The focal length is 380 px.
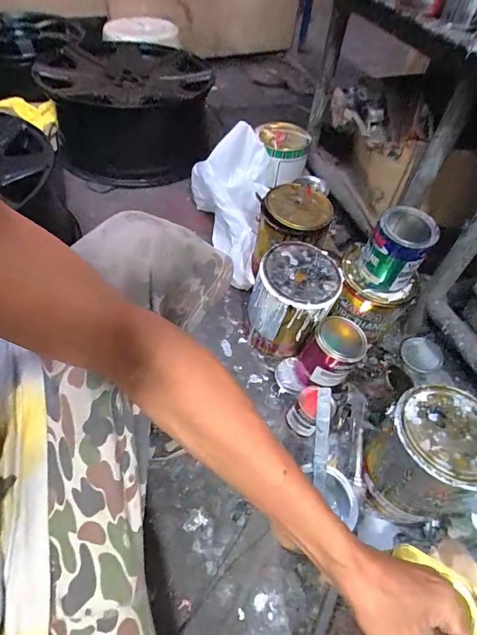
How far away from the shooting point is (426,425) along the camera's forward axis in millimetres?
585

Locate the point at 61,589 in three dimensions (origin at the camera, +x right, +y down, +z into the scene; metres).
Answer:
(-0.146, 0.224, 0.317)

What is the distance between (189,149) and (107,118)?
0.252 meters

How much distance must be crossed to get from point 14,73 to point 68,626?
1.670 metres

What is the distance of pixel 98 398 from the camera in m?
0.353

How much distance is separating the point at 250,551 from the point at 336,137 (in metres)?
1.096

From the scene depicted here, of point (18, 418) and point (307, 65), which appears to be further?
point (307, 65)

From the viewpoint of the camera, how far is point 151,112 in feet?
3.564

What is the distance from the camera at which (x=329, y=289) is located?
74.6cm

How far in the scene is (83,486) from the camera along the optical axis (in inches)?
13.10

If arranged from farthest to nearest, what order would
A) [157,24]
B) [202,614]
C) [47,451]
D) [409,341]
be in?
1. [157,24]
2. [409,341]
3. [202,614]
4. [47,451]

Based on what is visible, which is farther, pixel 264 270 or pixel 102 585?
pixel 264 270

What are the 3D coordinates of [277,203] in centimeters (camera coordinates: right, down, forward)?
(9.0, -26.6, 89.8)

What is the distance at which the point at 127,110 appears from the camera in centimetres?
108.4

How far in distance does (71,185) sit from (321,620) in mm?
1306

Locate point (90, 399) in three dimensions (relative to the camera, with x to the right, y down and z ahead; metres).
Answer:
(-0.135, 0.075, 0.352)

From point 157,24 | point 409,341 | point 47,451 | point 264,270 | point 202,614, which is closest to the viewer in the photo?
point 47,451

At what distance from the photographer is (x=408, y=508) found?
2.072 feet

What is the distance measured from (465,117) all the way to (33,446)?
79.4 centimetres

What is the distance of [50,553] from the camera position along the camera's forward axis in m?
0.325

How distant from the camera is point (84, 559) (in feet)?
1.049

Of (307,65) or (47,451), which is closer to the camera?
(47,451)

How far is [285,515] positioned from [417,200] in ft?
2.569
